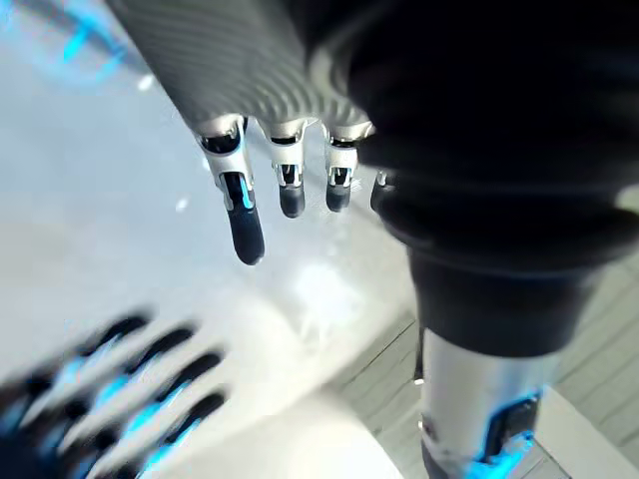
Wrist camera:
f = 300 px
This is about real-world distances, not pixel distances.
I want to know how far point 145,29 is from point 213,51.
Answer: 1.6 cm or so.
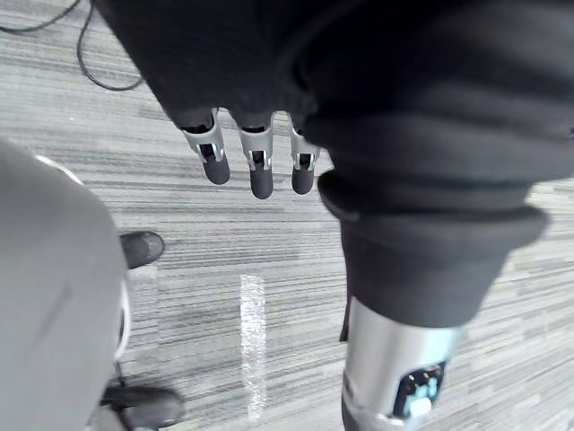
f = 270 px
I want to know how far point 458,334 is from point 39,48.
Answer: 77.8 cm or so.
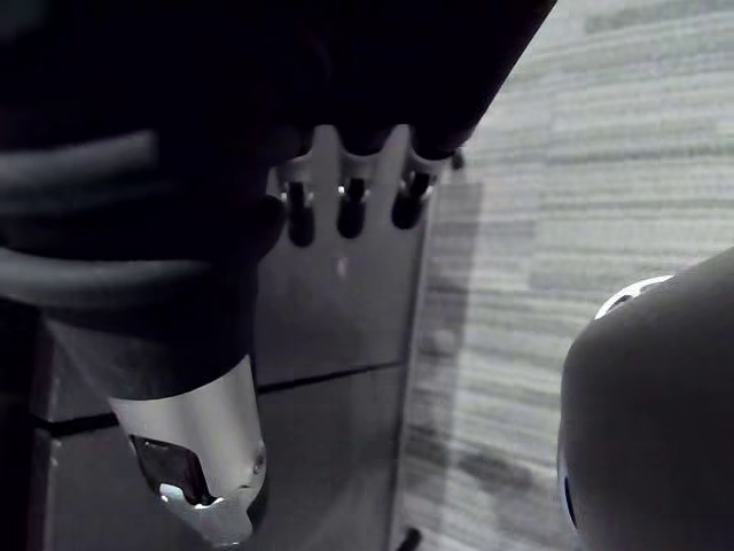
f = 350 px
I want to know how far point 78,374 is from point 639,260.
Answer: 60.1 cm or so.
